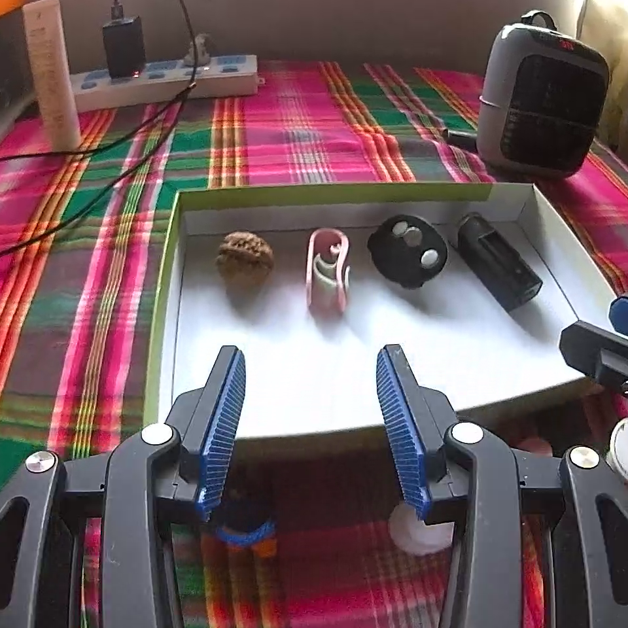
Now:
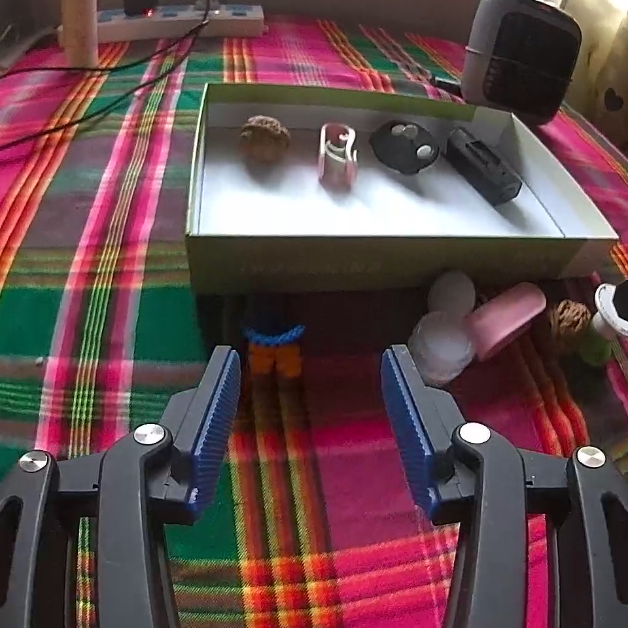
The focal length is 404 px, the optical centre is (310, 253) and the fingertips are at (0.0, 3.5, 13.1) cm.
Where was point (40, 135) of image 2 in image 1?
[18, 246]
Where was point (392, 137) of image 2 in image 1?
[393, 240]
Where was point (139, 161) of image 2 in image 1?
[114, 284]
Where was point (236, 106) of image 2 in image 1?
[215, 213]
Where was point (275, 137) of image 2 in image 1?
[254, 261]
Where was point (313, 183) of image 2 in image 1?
[301, 309]
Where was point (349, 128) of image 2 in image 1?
[342, 235]
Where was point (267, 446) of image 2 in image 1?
[244, 616]
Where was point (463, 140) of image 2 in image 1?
[476, 234]
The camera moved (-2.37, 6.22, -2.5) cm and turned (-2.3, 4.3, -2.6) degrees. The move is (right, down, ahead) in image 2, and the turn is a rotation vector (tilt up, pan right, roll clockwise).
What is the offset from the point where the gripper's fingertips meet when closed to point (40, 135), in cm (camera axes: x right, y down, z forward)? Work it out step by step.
Match in image 1: (18, 246)
Lens distortion: too large to triangulate
Estimated depth ≈ 23.3 cm
Right of the camera ≈ -19.3 cm
Down from the camera ≈ -8.5 cm
From the fingertips = (right, down, depth) − fingertips = (-19.3, -8.5, 23.3) − (0.0, 3.5, 13.1) = (-19.3, -12.0, 10.2) cm
If I closed now, would that point be between the fingertips? no
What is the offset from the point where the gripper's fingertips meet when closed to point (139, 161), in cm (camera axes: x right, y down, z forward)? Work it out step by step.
Match in image 1: (114, 284)
Lens distortion: too large to triangulate
Estimated depth ≈ 23.4 cm
Right of the camera ≈ -10.8 cm
Down from the camera ≈ -5.8 cm
From the fingertips = (right, down, depth) − fingertips = (-10.8, -5.8, 23.4) − (0.0, 3.5, 13.1) = (-10.8, -9.3, 10.3) cm
If I closed now, would that point be between the fingertips? no
